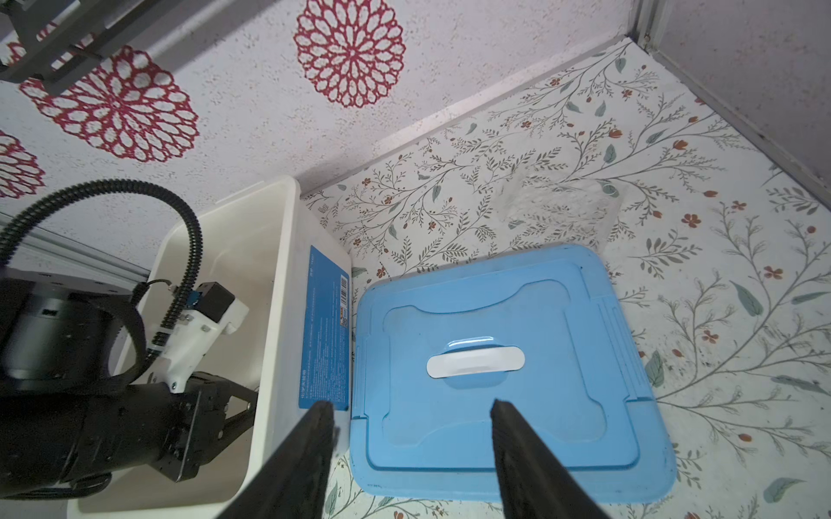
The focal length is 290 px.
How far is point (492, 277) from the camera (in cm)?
38.3
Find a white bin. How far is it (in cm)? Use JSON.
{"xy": [261, 231], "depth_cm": 44.0}
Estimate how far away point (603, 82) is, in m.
0.46
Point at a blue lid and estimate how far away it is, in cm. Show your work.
Position in the image: (529, 309)
Endpoints: (355, 370), (645, 374)
Size in the image = √((645 − 355)² + (374 − 370)²) = 290 px
Real size ≈ 32.7 cm
Depth = focal length × real size / size in the image = 290 × 32.7 / 290 = 32.7 cm
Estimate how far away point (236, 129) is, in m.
0.53
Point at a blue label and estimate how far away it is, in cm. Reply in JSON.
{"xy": [324, 372], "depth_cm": 34.3}
